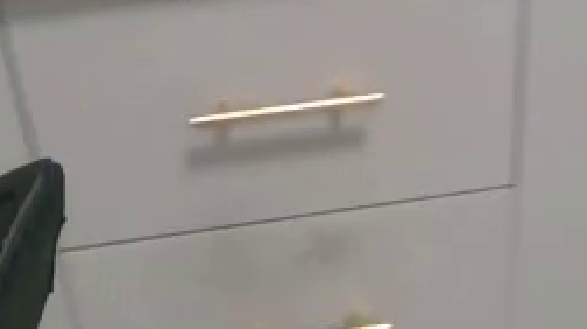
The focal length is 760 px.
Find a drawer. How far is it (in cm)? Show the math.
Position in the image: (387, 22)
Edge pixels: (34, 120), (510, 60)
Size in pixels = sqrt((510 - 34)^2 + (120 - 60)^2) = 480 px
Physical size ≈ 40.7 cm
Depth = focal length * physical size / size in pixels = 760 * 40.7 / 480 = 64.4 cm
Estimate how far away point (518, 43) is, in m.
0.666
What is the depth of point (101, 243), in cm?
66.4
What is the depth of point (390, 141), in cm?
68.1
